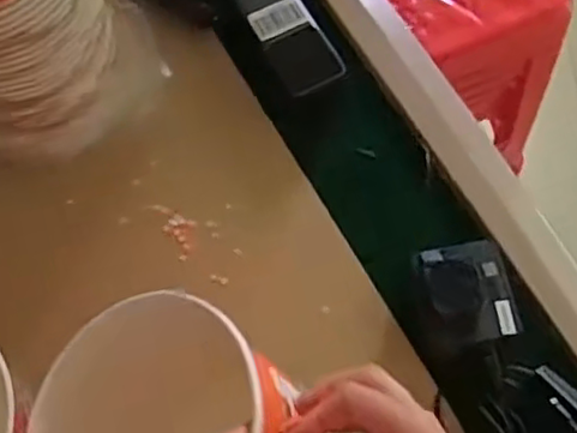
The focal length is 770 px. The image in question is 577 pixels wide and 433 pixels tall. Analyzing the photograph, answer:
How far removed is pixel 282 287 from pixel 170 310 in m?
0.155

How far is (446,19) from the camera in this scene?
3.040ft

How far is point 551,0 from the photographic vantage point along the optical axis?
93.5 cm

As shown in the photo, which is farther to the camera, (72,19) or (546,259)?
(546,259)

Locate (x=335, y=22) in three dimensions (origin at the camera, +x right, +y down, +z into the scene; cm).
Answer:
(4.4, -18.1, 71.2)

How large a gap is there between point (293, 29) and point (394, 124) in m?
0.124

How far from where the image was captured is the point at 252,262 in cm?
63.4

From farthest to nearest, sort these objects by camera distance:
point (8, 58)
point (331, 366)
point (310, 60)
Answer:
point (310, 60)
point (331, 366)
point (8, 58)

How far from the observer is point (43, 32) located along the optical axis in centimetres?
55.4

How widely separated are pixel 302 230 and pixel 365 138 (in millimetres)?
96

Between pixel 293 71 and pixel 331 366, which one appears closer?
pixel 331 366

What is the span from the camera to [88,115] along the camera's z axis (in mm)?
652

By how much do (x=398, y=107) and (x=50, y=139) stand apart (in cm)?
30.3

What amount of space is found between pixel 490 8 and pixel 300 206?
43.5cm

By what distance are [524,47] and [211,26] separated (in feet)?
1.504

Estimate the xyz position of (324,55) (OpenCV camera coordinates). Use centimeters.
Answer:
(3.1, -14.0, 66.5)

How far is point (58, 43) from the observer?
56.9cm

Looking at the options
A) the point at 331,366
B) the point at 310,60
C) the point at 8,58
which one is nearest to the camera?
the point at 8,58

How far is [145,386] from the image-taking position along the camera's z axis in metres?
0.479

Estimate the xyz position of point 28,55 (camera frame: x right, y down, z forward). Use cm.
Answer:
(-19.1, -11.8, 55.5)

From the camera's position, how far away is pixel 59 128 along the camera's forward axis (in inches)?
25.57

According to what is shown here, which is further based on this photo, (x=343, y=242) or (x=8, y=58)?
(x=343, y=242)

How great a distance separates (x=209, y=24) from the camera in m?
0.716
